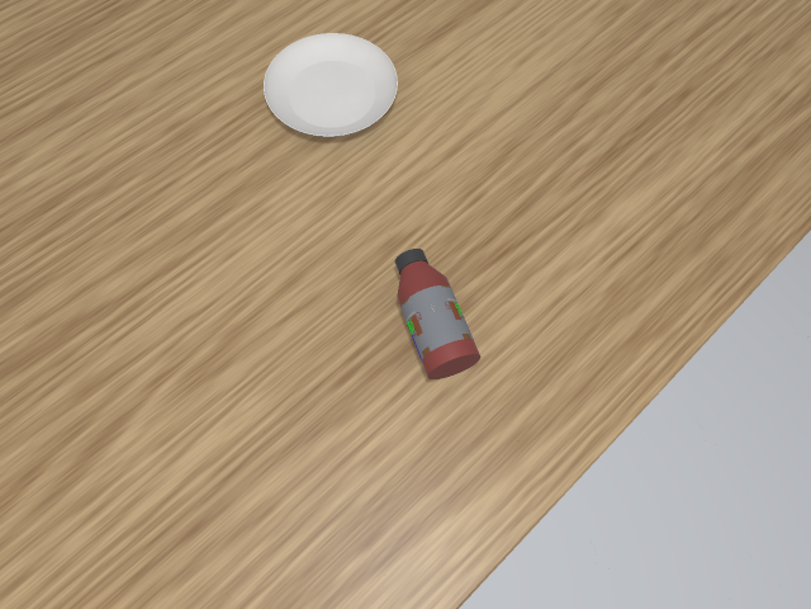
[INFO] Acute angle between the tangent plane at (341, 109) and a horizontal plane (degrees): 0
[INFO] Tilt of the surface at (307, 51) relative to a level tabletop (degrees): 32
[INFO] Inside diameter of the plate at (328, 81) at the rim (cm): 14.8
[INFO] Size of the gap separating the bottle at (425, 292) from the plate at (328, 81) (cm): 16.6
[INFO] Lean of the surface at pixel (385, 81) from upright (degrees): 59
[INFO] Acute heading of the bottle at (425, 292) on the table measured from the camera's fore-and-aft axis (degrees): 22
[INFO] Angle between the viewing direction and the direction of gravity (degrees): 24
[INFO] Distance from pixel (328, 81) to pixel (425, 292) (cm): 31.4
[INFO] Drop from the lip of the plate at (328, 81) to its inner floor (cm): 1.7
